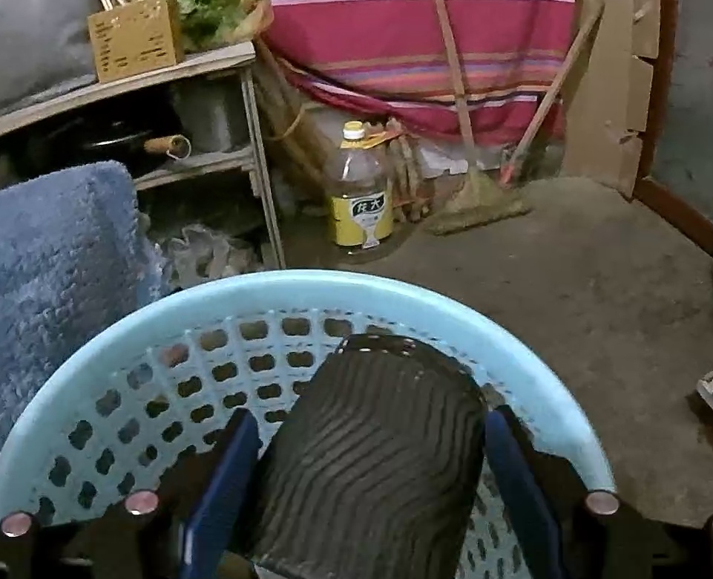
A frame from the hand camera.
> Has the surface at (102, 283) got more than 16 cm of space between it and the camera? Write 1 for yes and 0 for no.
1
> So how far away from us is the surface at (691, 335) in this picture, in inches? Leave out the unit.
33.0
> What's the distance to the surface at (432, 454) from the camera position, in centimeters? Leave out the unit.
9.7
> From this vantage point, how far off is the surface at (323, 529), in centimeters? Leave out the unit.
8.1
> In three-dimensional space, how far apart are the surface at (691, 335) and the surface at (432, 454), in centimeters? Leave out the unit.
105.6
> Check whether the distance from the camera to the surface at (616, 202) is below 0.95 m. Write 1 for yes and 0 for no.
0
